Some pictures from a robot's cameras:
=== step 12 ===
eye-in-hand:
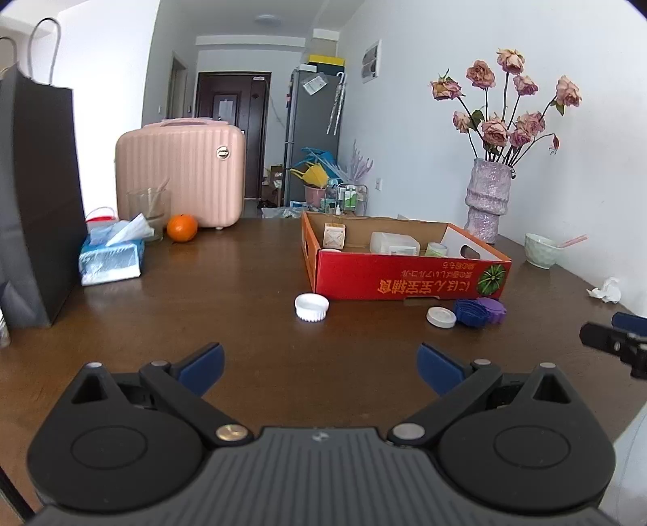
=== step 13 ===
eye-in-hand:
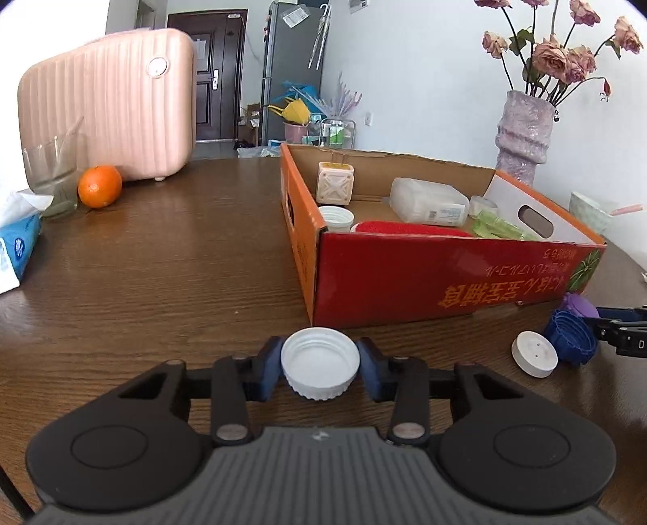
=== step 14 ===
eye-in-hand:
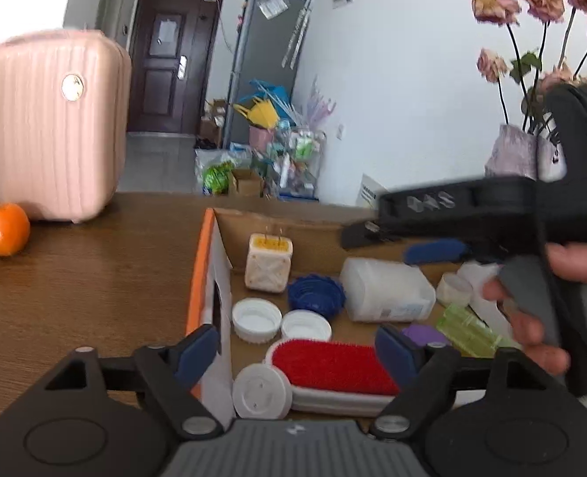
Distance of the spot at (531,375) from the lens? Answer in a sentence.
The distance from the camera to the spot at (531,375) comes out to 2.7 inches.

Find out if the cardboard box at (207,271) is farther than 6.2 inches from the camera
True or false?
True.

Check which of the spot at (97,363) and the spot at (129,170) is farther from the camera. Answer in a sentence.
Of the pair the spot at (97,363) and the spot at (129,170), the one farther out is the spot at (129,170).

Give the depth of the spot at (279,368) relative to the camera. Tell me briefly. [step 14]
The spot at (279,368) is at a depth of 7.9 inches.

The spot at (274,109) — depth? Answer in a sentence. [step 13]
The picture puts the spot at (274,109) at a depth of 95.5 inches.

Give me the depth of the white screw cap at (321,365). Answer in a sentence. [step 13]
The estimated depth of the white screw cap at (321,365) from the camera is 5.4 inches.

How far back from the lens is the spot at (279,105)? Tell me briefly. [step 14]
The spot at (279,105) sits 90.3 inches from the camera.

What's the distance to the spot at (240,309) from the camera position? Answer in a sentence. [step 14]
The estimated depth of the spot at (240,309) from the camera is 10.3 inches.

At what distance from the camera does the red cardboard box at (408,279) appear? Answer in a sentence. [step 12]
Seen from the camera, the red cardboard box at (408,279) lies at a depth of 16.1 inches.

